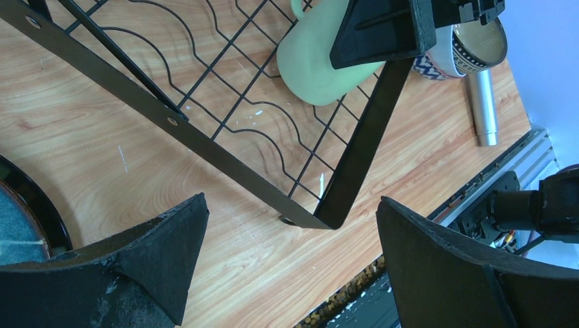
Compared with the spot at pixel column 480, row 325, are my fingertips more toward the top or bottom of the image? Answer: top
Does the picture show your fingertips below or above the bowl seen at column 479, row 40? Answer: below
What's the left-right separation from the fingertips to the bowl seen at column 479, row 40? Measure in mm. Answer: right: 226 mm
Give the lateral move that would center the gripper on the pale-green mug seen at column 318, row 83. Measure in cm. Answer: right: 2.3 cm
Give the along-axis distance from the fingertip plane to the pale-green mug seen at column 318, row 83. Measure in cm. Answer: about 15.3 cm
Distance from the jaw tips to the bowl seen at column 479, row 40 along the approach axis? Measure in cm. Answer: about 26.4 cm
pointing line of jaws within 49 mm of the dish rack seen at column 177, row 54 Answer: no
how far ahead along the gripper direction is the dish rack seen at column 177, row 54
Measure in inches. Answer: about 6.7 in
